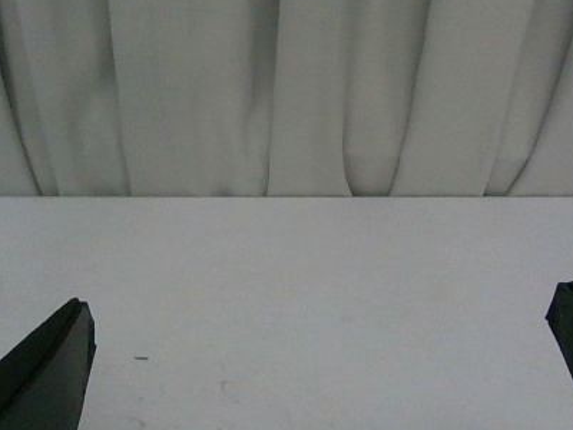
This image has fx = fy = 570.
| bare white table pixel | (251,283) |
